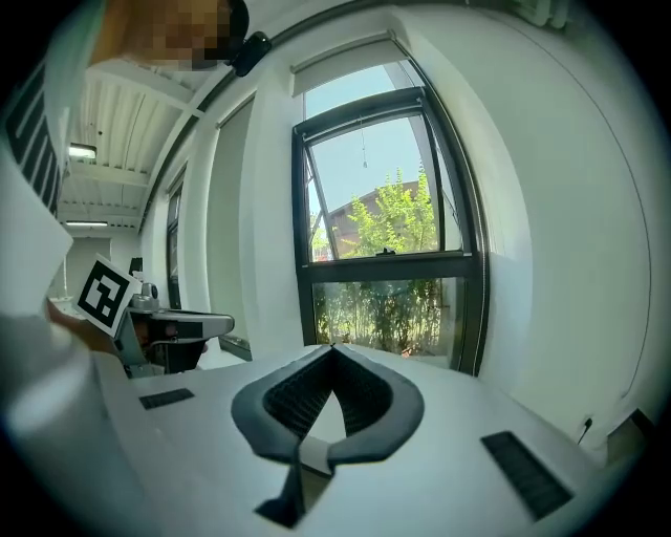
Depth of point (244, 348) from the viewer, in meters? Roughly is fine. about 1.14 m
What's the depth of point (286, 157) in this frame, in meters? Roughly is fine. about 0.69 m
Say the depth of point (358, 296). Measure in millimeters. about 765 mm
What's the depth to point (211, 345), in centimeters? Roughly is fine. about 105 cm
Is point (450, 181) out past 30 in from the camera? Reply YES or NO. NO
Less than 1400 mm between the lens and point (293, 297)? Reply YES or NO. YES
